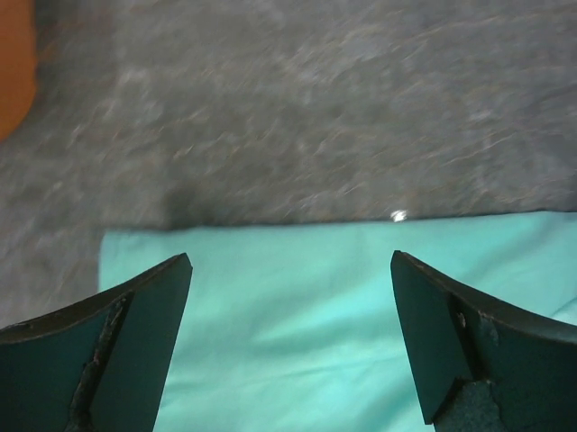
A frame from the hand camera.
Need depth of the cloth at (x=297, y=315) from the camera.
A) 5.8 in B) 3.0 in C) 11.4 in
C
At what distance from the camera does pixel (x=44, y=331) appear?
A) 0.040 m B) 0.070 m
B
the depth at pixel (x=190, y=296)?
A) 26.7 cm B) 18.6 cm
A
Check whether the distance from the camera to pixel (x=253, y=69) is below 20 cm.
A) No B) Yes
A
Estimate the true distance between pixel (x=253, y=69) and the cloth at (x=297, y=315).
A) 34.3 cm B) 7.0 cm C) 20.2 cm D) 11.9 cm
C
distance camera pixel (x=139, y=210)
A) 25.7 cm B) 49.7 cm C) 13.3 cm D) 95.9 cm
A
